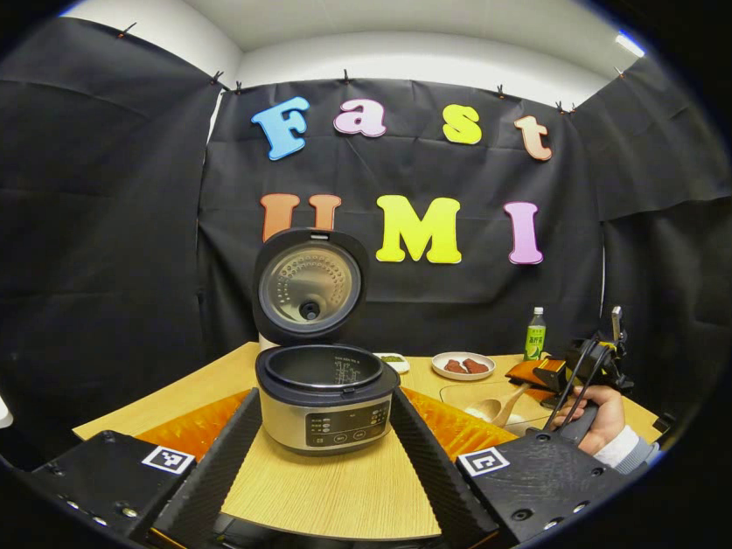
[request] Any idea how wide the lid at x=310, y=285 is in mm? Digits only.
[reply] 203
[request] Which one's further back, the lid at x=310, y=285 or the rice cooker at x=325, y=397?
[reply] lid
